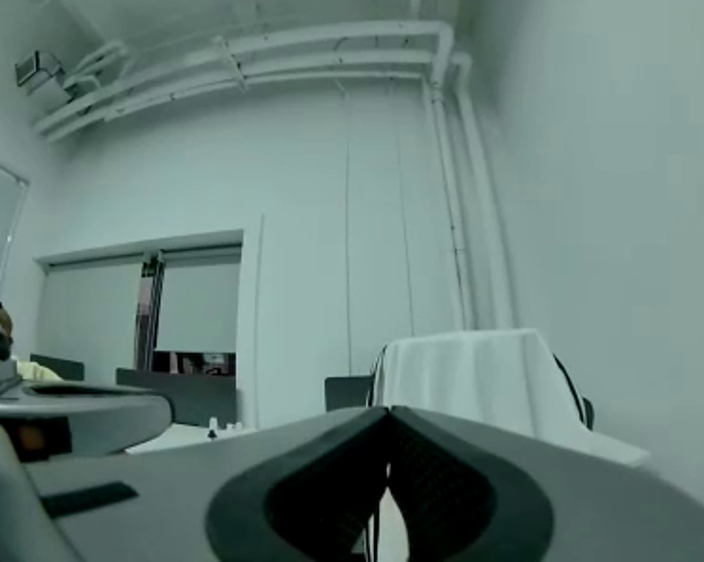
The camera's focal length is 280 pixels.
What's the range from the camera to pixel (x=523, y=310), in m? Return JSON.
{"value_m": 1.24}
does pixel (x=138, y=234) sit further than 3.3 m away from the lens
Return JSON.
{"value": false}
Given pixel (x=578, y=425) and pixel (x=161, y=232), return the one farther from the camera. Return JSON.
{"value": "pixel (x=161, y=232)"}
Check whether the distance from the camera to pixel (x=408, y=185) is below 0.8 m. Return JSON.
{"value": false}
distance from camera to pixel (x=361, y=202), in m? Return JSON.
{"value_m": 1.50}
